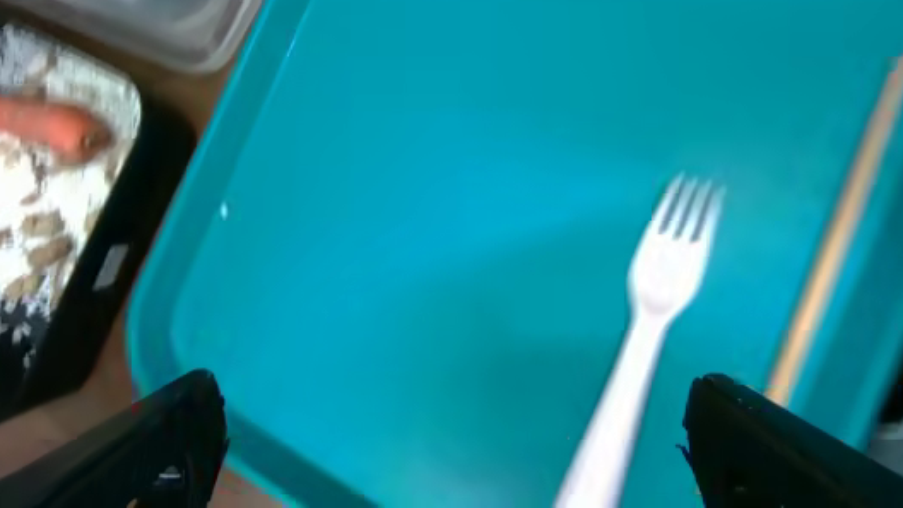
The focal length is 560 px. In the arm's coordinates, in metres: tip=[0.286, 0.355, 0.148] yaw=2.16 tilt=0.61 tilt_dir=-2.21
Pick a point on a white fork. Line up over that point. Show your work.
White fork: at (649, 337)
Where the gripper would land: (535, 328)
Gap right in the picture ~ 0.045 m
Gap up in the picture ~ -0.003 m
Picture right, in the arm's axes = (cos(yaw), sin(yaw)) = (cos(2.16), sin(2.16)) = (-0.556, 0.831)
Picture up, in the arm's axes = (-sin(yaw), cos(yaw)) = (-0.831, -0.556)
Move = gap right * picture right + gap up * picture up = 0.045 * (-0.556, 0.831) + (-0.003) * (-0.831, -0.556) = (-0.023, 0.039) m
New position = tip + move = (0.286, 0.355) + (-0.023, 0.039) = (0.263, 0.394) m
Length of the move = sqrt((-0.023)**2 + 0.039**2) = 0.045 m
Lined up already (within 0.02 m)? 0.045 >= 0.02, so no
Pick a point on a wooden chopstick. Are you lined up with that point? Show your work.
Wooden chopstick: at (845, 218)
Where the gripper would land: (535, 328)
Gap right in the picture ~ 0.118 m
Gap up in the picture ~ 0.043 m
Picture right, in the arm's axes = (cos(yaw), sin(yaw)) = (cos(2.16), sin(2.16)) = (-0.556, 0.831)
Picture up, in the arm's axes = (-sin(yaw), cos(yaw)) = (-0.831, -0.556)
Move = gap right * picture right + gap up * picture up = 0.118 * (-0.556, 0.831) + 0.043 * (-0.831, -0.556) = (-0.101, 0.074) m
New position = tip + move = (0.286, 0.355) + (-0.101, 0.074) = (0.185, 0.429) m
Length of the move = sqrt((-0.101)**2 + 0.074**2) = 0.125 m
Lined up (within 0.02 m)? 0.125 >= 0.02, so no
